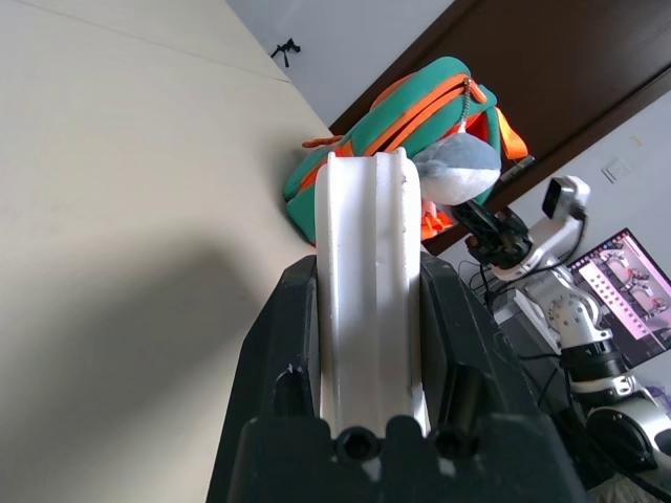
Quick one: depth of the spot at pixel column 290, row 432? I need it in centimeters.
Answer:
6.2 centimeters
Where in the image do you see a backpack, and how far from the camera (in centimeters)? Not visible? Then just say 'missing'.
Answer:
column 358, row 135, 45.8 centimeters
